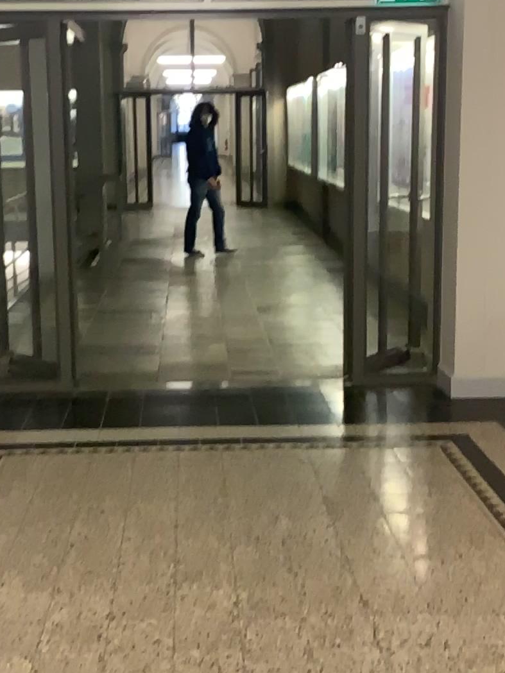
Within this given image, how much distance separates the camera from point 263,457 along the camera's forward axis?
4720mm

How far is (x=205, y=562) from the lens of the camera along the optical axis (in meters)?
3.61

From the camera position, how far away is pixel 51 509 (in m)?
4.08

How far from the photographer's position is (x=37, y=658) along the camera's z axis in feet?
9.76

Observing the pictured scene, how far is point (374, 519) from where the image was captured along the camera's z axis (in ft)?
13.2

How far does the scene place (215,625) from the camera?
3.18 meters

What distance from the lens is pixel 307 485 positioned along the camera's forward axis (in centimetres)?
436

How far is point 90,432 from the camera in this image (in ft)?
16.2
